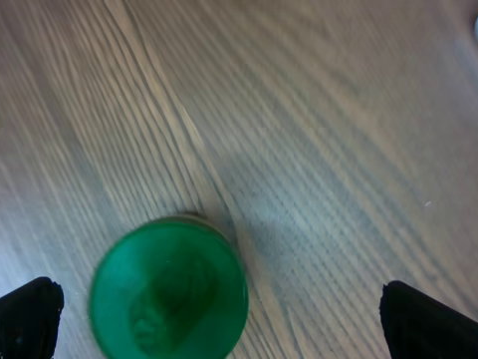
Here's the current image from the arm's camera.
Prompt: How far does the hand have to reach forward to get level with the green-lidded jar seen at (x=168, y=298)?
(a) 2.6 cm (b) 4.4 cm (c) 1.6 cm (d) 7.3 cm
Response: (a)

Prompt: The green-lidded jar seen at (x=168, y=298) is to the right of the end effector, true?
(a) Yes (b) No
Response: (b)

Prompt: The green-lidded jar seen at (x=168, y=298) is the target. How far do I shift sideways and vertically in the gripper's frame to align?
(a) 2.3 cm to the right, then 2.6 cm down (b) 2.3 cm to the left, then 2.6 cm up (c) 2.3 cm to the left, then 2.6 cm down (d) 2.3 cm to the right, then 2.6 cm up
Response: (c)

